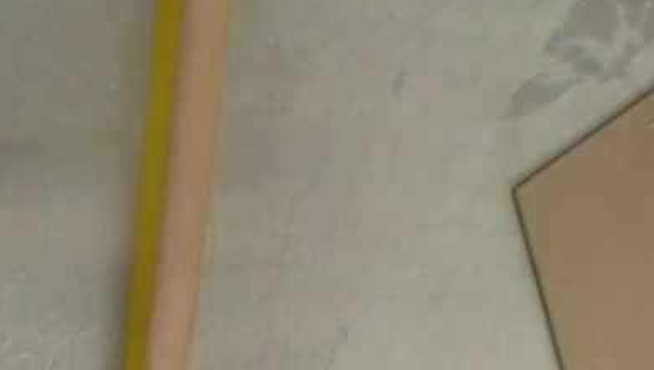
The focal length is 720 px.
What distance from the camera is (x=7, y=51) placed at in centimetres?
19.0

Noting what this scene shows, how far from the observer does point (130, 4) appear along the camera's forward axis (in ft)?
0.678

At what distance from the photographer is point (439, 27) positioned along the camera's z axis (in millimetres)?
269

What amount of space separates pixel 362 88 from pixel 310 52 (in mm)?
24

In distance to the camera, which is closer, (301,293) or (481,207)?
(301,293)

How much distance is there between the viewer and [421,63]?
267mm

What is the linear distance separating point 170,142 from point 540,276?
17.4cm

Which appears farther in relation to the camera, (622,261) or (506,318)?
(622,261)

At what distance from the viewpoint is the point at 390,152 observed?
26.6 centimetres

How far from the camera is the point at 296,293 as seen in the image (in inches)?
9.98

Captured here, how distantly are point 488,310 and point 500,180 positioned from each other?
0.173ft

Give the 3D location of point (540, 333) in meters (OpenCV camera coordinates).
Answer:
(0.090, 0.065, 0.324)

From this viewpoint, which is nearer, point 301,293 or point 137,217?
point 137,217

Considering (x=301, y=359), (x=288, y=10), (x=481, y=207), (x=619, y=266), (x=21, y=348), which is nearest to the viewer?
(x=21, y=348)

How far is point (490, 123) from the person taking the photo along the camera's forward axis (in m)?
0.288

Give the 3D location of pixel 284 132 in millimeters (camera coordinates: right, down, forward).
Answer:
(-15, -17, 241)

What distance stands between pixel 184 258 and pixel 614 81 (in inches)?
7.66

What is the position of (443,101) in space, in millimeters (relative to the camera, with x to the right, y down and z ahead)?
(40, -29, 275)

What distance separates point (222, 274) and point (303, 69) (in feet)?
0.235

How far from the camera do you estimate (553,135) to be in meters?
0.307

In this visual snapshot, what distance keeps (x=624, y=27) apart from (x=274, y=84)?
157mm

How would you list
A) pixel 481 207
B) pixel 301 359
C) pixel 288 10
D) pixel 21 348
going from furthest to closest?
1. pixel 481 207
2. pixel 301 359
3. pixel 288 10
4. pixel 21 348

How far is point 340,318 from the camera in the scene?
10.46 inches
